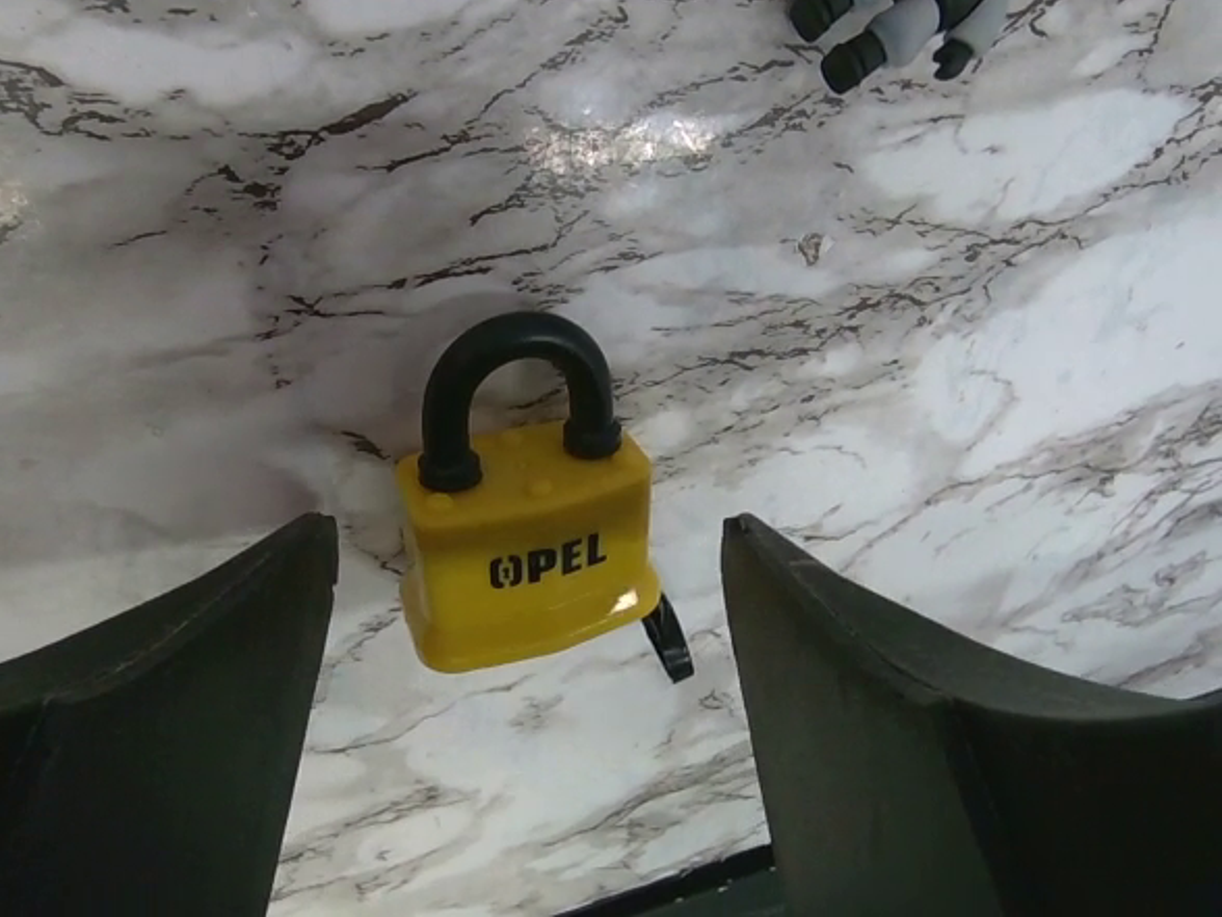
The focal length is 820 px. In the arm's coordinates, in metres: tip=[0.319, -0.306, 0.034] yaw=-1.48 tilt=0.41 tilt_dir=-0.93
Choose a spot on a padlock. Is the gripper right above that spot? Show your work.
Padlock: at (526, 520)
Going straight down, the gripper lands at: (527, 530)
Error right in the image ≈ -0.002 m
Error up in the image ≈ 0.010 m
Image right, in the arm's axes = (cos(yaw), sin(yaw)) = (cos(-1.48), sin(-1.48)) = (0.091, -0.996)
Image up, in the arm's axes = (-sin(yaw), cos(yaw)) = (0.996, 0.091)
Move = error right × image right + error up × image up = -0.002 × (0.091, -0.996) + 0.010 × (0.996, 0.091) = (0.010, 0.003) m
Goal = tip + move = (0.319, -0.306) + (0.010, 0.003) = (0.329, -0.303) m
Length of the move = √(0.010² + 0.003²) = 0.010 m
Lined up (within 0.02 m)? 0.010 < 0.02, so yes
